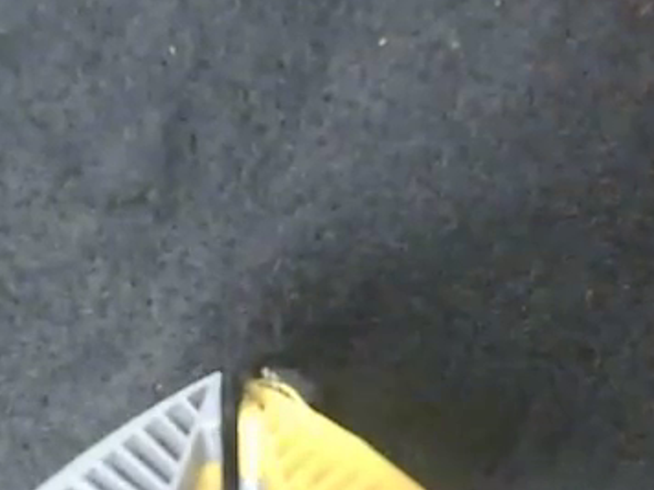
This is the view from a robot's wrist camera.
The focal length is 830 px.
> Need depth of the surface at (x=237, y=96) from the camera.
Around 114 millimeters.
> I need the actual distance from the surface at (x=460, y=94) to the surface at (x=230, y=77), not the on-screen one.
roughly 31 millimeters
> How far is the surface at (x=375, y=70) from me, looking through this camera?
The depth is 114 millimeters.
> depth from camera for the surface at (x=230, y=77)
It's 113 millimeters away.
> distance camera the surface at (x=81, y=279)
I'd say 120 millimeters.
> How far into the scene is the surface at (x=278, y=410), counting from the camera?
About 114 millimeters from the camera.
